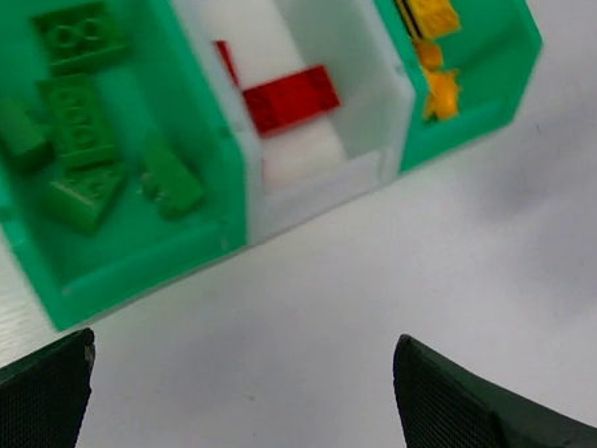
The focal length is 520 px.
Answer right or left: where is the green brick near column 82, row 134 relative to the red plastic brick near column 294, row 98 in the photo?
Left.

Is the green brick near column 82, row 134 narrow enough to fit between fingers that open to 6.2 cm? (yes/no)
Yes.

